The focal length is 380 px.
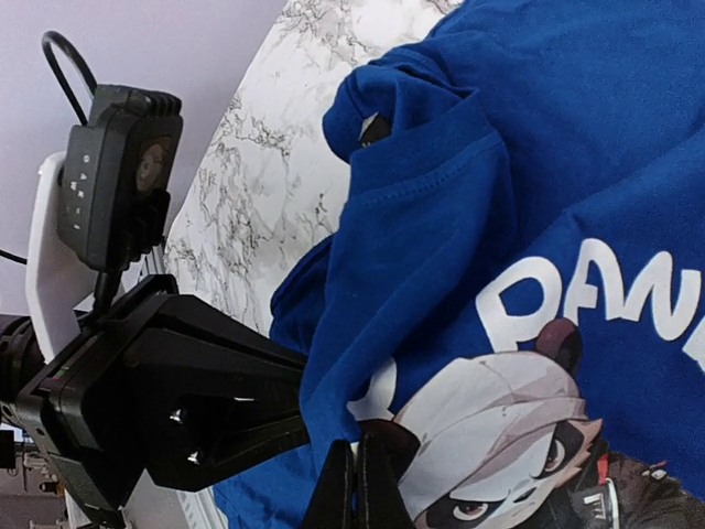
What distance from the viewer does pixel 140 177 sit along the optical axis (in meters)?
0.10

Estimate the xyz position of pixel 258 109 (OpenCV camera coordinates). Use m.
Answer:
(-0.083, -0.148, 0.343)

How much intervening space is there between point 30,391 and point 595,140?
0.706 feet

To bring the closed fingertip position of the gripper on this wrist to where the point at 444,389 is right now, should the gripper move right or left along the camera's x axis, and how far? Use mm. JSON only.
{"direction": "right", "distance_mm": 27}

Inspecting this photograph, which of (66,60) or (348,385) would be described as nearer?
(348,385)

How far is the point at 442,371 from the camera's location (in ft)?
0.34

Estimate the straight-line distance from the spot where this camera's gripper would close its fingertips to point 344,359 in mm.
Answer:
26

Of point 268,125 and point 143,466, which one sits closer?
point 143,466

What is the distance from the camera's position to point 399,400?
10.0 centimetres

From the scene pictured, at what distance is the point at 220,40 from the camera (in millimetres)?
406

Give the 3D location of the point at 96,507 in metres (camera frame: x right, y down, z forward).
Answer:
(-0.086, 0.086, 0.094)

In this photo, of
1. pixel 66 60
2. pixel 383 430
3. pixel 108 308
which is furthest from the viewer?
pixel 66 60

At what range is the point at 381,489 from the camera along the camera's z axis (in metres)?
0.07

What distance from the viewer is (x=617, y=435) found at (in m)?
0.10

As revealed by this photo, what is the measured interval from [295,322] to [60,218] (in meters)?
0.14

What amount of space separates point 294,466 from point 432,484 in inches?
5.59

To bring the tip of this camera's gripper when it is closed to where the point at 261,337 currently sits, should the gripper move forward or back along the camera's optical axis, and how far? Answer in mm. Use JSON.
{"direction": "forward", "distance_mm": 41}

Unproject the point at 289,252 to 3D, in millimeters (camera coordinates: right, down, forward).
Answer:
(-38, -6, 259)

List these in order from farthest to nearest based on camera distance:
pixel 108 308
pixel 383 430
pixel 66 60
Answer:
pixel 66 60 > pixel 108 308 > pixel 383 430

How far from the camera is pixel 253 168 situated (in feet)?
1.05

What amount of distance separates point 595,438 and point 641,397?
0.84 inches

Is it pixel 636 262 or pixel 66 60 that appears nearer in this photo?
pixel 636 262

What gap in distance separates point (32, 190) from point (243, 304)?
0.37m

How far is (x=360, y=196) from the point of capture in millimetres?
119

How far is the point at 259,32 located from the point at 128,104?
0.42 m

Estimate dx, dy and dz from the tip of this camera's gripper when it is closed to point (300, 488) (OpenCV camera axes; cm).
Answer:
(-2.8, 8.7, 10.9)

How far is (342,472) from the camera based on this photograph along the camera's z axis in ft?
0.24
